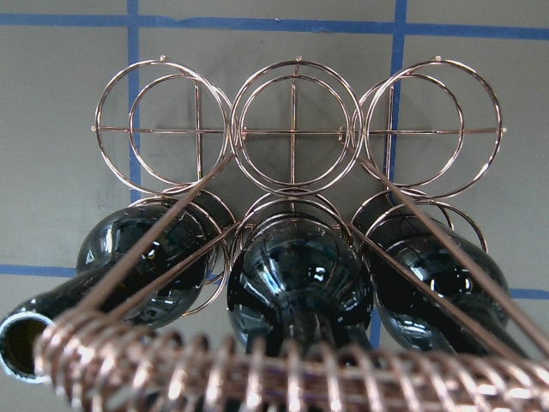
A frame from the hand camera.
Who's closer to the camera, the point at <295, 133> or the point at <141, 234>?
the point at <141, 234>
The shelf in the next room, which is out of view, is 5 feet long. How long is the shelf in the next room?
The shelf in the next room is 5 feet long.
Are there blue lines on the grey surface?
Yes, blue lines cross the grey surface.
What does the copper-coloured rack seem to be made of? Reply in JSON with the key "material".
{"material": "metal wire"}
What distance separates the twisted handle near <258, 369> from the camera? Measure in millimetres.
around 111 mm
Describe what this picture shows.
A copper-coloured wire rack holding dark, glossy bottles is seen from above on a grey surface marked with blue lines.
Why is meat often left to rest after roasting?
Resting lets the juices settle back through the meat, so less is lost when it is cut.
